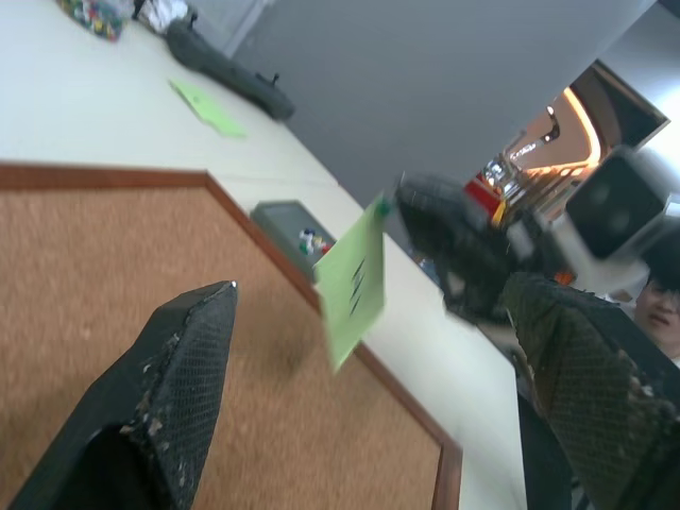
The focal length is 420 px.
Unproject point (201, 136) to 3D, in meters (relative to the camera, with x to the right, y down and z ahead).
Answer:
(-0.144, -0.128, 0.431)

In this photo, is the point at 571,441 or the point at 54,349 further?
the point at 54,349

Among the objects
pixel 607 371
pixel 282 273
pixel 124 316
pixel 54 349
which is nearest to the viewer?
pixel 607 371

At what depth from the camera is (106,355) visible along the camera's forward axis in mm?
163

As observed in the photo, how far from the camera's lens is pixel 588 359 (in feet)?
0.23

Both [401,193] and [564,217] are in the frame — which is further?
[564,217]

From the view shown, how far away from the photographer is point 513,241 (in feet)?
0.67

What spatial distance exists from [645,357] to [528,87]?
0.91m

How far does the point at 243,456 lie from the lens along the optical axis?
17.3cm

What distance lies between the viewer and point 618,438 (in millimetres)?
64

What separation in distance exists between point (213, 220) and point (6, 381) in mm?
177

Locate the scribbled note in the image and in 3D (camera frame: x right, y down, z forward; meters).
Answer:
[354, 283], at (0.007, 0.011, 0.203)

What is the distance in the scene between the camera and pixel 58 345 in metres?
0.15

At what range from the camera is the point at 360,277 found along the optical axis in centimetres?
20.6

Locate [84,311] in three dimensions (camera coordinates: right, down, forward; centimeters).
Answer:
(-10.5, 2.1, 17.0)

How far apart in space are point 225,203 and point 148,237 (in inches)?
3.80

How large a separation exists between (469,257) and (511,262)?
25mm

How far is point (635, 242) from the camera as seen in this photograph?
181 millimetres
